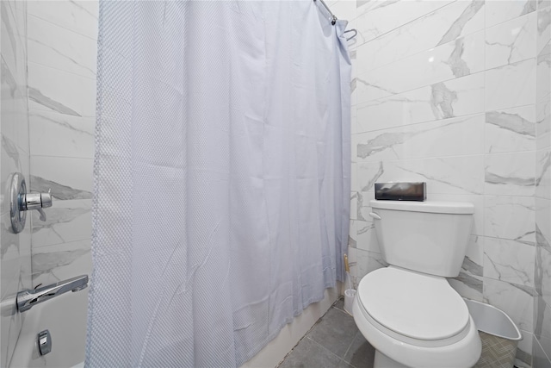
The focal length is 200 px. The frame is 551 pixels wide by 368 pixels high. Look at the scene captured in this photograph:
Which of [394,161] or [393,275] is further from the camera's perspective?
[394,161]

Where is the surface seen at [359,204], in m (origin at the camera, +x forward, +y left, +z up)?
(1.35, -0.56, -0.14)

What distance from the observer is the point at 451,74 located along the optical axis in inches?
40.3

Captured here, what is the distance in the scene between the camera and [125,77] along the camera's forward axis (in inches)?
18.4

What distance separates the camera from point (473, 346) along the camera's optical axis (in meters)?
0.59

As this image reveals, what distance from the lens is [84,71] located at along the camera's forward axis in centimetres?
88

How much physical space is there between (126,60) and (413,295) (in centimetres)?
116

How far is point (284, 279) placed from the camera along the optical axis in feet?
3.10

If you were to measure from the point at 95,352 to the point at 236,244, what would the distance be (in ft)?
1.39

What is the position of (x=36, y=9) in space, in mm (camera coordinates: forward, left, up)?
(777, 916, 667)

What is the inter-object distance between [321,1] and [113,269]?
4.87ft

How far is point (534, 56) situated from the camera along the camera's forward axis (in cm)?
83

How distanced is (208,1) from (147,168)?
0.55 m

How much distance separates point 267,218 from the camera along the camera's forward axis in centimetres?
83

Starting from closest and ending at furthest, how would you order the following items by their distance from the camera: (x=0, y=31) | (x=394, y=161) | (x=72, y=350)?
(x=0, y=31) → (x=72, y=350) → (x=394, y=161)

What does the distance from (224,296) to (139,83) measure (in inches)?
25.9

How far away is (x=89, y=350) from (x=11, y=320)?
24 cm

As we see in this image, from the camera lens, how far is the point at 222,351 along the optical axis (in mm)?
673

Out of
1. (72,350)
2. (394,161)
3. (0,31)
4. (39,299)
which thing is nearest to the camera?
(0,31)

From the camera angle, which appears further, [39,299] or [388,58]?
[388,58]

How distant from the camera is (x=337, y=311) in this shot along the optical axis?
4.29 feet

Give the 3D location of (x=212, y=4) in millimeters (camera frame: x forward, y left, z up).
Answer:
(635, 198, 561)
